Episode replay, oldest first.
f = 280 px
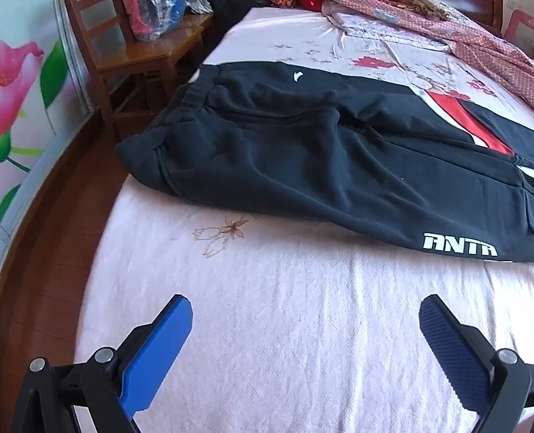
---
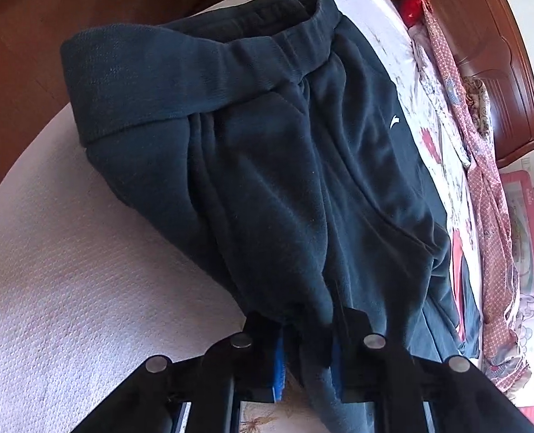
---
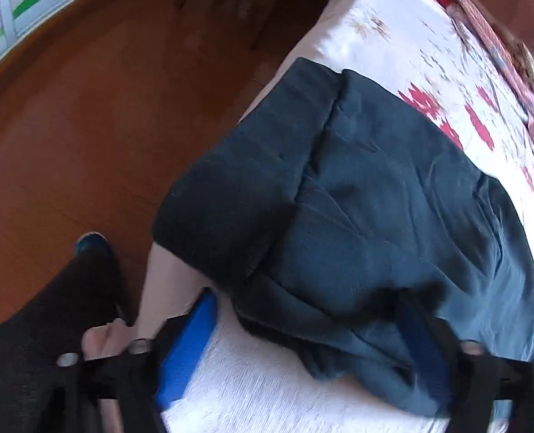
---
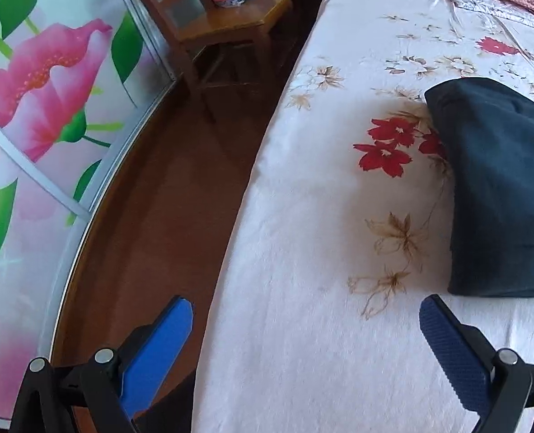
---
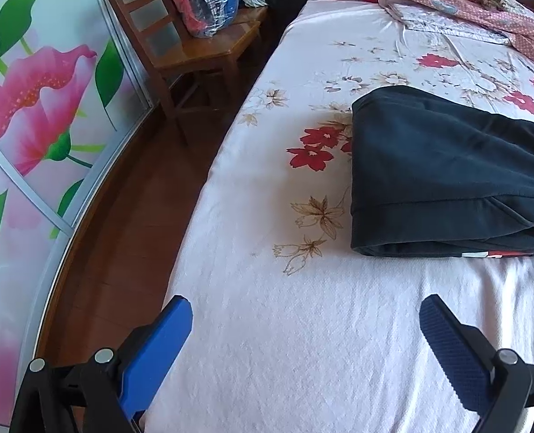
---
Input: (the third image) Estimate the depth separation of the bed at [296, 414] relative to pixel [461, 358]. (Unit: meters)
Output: 0.070 metres
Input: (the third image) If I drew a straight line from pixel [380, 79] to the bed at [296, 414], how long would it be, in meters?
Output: 0.298 metres
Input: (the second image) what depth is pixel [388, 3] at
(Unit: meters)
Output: 0.684 metres
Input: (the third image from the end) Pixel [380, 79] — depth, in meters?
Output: 0.246 metres
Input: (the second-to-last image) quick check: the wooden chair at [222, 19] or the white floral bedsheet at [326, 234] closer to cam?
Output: the white floral bedsheet
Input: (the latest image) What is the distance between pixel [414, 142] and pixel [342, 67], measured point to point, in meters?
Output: 0.353 metres
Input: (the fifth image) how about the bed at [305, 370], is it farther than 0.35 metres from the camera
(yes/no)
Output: no
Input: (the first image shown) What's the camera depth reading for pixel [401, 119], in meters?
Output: 0.345 metres
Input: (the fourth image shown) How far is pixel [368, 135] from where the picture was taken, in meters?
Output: 0.289 metres
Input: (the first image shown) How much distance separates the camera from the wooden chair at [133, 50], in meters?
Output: 0.860 metres
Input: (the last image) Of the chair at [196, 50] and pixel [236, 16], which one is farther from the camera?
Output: pixel [236, 16]
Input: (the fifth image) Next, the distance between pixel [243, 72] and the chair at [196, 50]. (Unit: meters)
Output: 0.222 metres
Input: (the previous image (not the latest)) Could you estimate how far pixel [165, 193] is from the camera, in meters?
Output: 1.056 metres
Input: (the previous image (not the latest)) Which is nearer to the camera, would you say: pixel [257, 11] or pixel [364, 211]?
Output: pixel [364, 211]
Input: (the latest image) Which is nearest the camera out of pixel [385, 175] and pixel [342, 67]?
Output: pixel [385, 175]
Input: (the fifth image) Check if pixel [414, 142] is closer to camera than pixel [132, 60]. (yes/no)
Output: yes
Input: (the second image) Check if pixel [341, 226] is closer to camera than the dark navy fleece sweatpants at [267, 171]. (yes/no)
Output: no
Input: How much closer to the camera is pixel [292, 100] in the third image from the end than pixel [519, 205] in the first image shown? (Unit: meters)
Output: 0.150 metres
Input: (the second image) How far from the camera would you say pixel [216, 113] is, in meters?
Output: 0.106 metres
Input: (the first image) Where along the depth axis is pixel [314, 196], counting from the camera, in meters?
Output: 0.265 metres
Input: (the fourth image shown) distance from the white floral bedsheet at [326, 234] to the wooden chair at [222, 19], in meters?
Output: 0.913 metres
